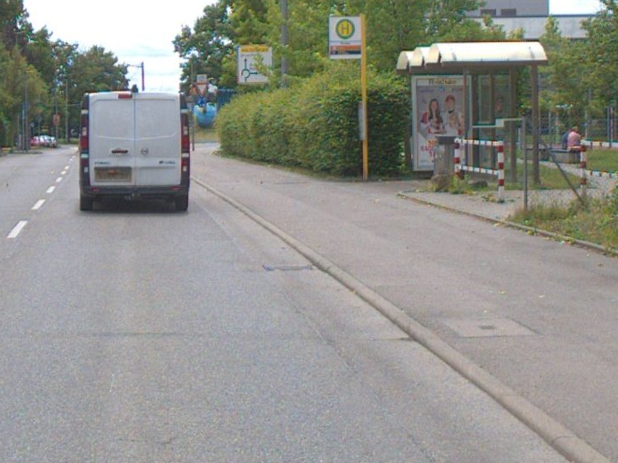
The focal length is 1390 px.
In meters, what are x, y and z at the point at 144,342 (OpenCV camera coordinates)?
(-1.14, 0.73, 9.57)

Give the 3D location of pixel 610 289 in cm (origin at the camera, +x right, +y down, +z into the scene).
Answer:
(254, 45, 1216)

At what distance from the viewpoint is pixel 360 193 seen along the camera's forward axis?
25.9m

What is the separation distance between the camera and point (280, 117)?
4256cm

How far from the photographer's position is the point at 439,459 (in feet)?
21.4

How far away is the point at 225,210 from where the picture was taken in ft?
78.0

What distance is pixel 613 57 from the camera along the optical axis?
42.5 meters

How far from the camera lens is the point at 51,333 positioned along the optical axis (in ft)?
32.7

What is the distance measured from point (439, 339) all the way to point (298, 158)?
3062 cm

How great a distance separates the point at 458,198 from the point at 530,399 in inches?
611

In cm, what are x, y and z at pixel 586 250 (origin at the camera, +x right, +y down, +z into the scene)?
(292, 18, 1507)

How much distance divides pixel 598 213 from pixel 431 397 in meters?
10.9

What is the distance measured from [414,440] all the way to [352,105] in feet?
82.7

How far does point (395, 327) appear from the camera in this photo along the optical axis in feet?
34.6

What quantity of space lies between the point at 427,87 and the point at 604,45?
20.7 ft

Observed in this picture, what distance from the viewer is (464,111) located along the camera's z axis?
3108cm

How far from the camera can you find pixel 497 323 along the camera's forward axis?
1037cm
